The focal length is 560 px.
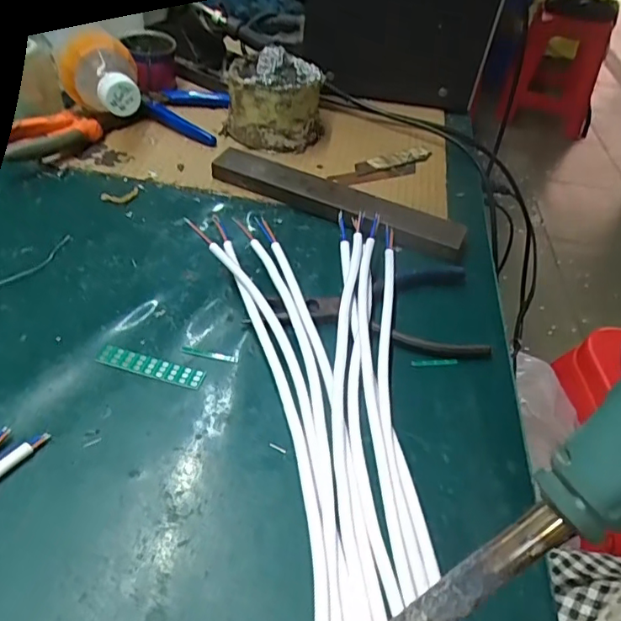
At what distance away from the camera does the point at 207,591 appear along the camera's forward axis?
0.236 meters

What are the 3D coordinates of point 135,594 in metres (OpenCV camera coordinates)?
(-0.073, 0.119, 0.233)

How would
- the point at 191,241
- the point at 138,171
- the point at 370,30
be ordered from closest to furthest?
the point at 191,241 < the point at 138,171 < the point at 370,30

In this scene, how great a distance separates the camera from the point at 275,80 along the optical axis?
48.5 cm

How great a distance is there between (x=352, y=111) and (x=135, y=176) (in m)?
0.231

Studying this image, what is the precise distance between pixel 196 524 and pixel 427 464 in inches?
4.70

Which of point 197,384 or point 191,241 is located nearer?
point 197,384

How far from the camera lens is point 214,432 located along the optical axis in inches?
11.56

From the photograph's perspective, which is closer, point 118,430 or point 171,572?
point 171,572

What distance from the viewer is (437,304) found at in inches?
15.21

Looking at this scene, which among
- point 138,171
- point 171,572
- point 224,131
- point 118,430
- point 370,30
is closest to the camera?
point 171,572

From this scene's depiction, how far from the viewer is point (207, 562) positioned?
0.804 ft

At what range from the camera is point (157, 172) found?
0.466m

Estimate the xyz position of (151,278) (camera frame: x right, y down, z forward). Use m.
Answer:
(-0.108, -0.021, 0.377)

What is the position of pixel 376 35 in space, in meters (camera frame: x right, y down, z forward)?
(0.073, -0.305, 0.619)

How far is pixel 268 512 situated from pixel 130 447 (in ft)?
0.258

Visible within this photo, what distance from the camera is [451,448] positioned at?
29.7 cm

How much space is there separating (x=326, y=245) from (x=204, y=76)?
288mm

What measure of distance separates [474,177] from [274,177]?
0.185 meters

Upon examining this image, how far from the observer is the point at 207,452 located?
0.284m

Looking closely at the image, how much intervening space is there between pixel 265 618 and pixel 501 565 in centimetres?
10.5

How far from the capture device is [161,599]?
232 millimetres

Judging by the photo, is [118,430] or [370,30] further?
[370,30]
